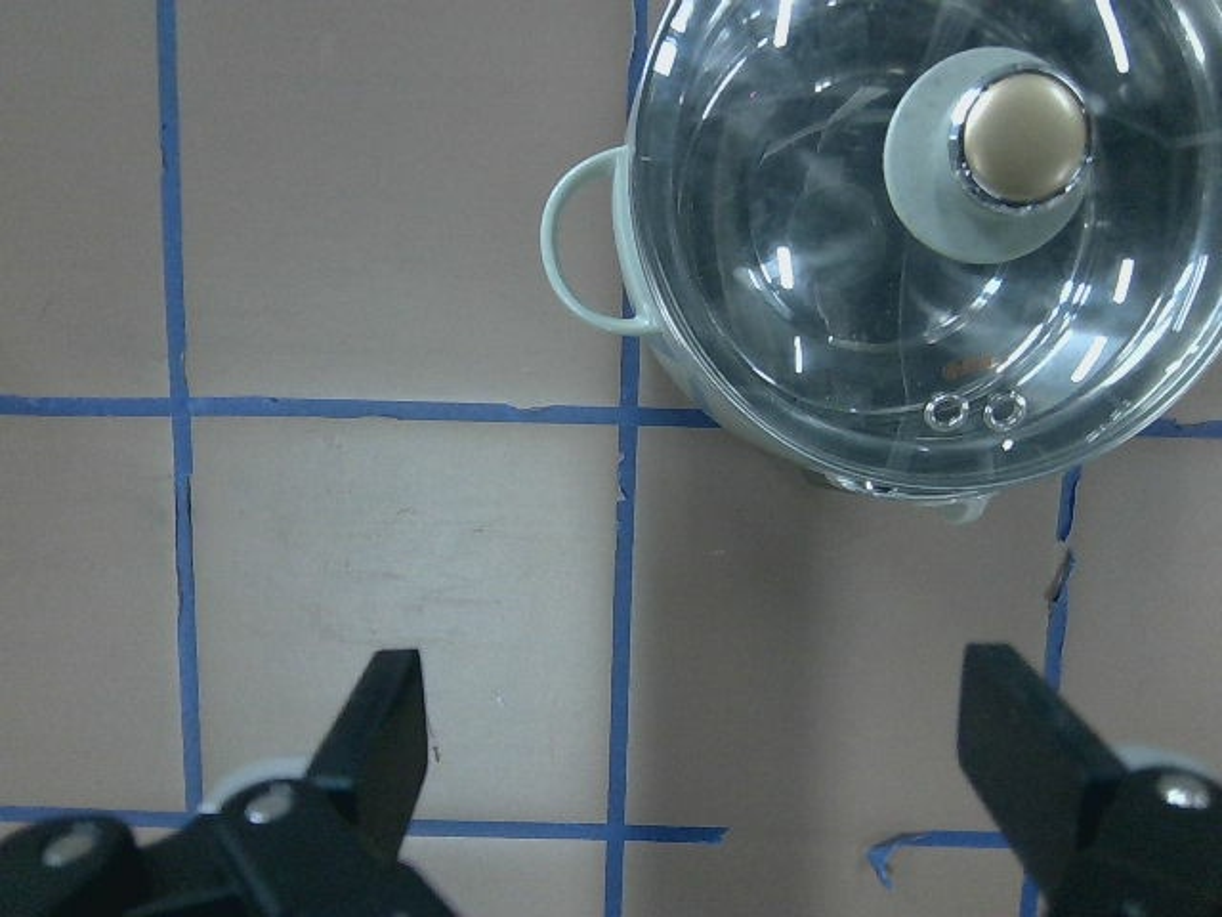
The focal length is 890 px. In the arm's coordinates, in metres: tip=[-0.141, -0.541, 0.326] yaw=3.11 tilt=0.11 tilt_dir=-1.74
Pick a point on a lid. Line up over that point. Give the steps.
Lid: pixel (927, 218)
Spot straight below the gripper: (653, 470)
Gap right in the picture ≈ 0.089 m
Gap up in the picture ≈ 0.102 m
Picture right, in the arm's axes = (cos(yaw), sin(yaw)) = (cos(3.11), sin(3.11)) = (-1.000, 0.032)
Picture up, in the arm's axes = (-sin(yaw), cos(yaw)) = (-0.032, -1.000)
Move = gap right × picture right + gap up × picture up = 0.089 × (-1.000, 0.032) + 0.102 × (-0.032, -1.000) = (-0.092, -0.099) m
Target = tip + move = (-0.141, -0.541) + (-0.092, -0.099) = (-0.233, -0.640) m
Length of the move = √((-0.092)² + (-0.099)²) = 0.135 m
Lined up before the move (within 0.02 m)? 0.135 ≥ 0.02, so no
